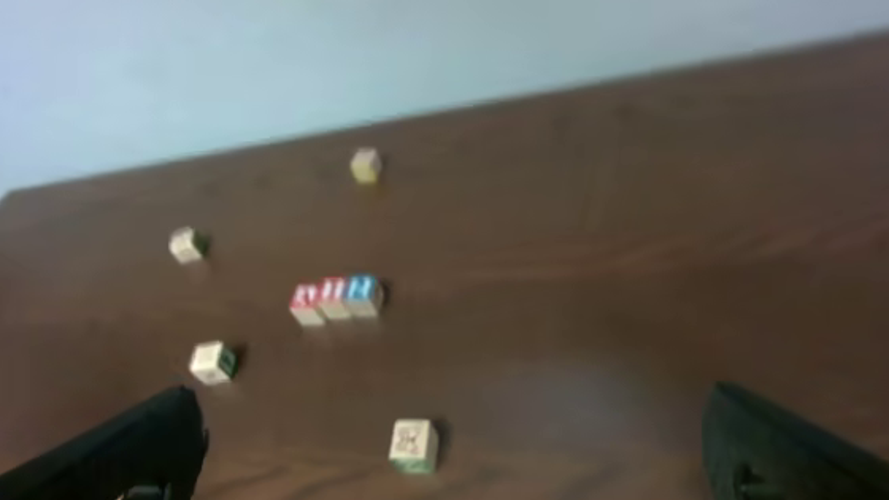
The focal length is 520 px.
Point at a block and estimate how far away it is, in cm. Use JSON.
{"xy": [413, 435], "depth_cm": 40.6}
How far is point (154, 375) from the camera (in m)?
0.563
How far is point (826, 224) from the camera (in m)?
0.476
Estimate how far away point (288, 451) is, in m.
0.459
